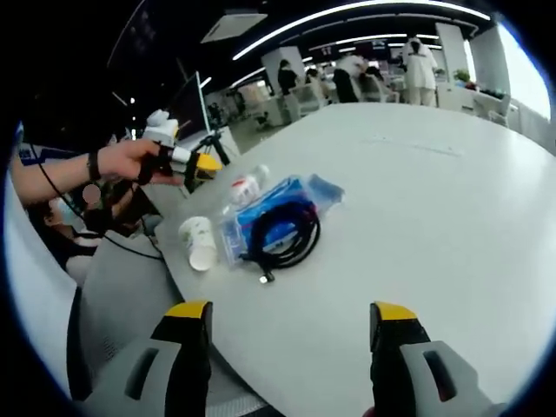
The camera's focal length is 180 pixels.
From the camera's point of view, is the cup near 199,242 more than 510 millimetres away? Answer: No.
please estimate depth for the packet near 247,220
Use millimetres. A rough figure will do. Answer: 292 millimetres.
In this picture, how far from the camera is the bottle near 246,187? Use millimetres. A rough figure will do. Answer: 367 millimetres.
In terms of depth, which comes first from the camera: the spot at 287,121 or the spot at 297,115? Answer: The spot at 297,115.
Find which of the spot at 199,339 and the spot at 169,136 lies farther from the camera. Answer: The spot at 169,136.
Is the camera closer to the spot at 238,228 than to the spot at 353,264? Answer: No.
